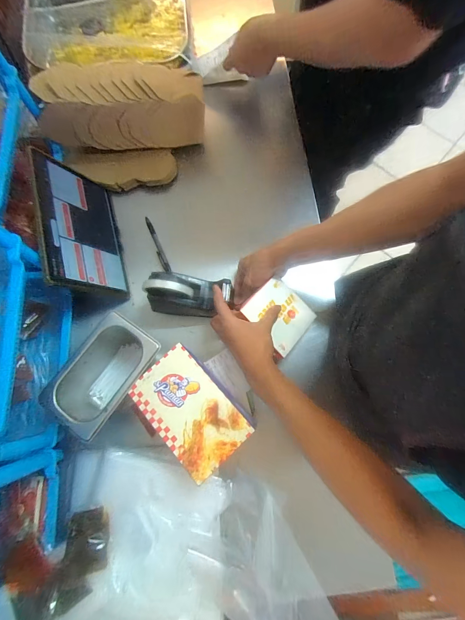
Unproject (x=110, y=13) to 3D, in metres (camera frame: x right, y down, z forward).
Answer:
(-0.296, -0.723, 0.731)

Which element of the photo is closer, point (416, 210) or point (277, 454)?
point (416, 210)

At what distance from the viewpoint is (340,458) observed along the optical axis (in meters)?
0.33

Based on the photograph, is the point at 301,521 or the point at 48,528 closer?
the point at 48,528

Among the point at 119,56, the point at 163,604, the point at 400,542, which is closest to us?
the point at 400,542

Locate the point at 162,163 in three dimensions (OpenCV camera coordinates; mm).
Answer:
(-162, -341, 699)

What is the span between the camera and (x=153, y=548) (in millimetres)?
458

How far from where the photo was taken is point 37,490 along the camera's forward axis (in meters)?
0.48

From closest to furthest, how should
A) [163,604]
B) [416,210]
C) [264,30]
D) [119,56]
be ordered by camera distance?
1. [416,210]
2. [163,604]
3. [264,30]
4. [119,56]

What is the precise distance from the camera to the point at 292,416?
0.37m

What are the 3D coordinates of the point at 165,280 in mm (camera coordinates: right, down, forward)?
(-113, -50, 508)

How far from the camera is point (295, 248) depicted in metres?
0.47

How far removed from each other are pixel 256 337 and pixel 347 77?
49.9 centimetres

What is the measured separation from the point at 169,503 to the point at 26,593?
0.22m

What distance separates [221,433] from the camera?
0.44 meters

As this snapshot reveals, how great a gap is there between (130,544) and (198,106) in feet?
2.60

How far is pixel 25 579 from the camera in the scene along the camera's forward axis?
42.8cm

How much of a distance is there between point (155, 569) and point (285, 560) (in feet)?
0.67

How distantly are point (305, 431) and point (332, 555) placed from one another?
30.8cm

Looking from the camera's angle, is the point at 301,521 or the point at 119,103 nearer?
the point at 301,521

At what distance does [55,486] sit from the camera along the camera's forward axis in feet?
1.53

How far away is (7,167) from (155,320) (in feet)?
1.13

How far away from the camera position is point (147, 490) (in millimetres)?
483
